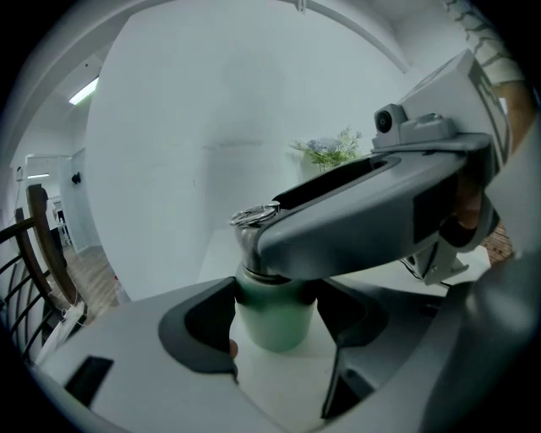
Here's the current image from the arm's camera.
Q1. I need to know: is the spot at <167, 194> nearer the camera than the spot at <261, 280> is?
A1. no

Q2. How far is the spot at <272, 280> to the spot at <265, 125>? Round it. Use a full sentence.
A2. The vector from the spot at <272, 280> to the spot at <265, 125> has a length of 46 cm.

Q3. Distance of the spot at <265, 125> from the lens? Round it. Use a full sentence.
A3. The camera sees the spot at <265, 125> at a depth of 38 cm.

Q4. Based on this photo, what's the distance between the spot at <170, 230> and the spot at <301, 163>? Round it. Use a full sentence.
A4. The spot at <301, 163> lies at a distance from the spot at <170, 230> of about 53 cm.

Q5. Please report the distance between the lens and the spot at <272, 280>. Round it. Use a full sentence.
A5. The distance from the camera to the spot at <272, 280> is 9 cm.

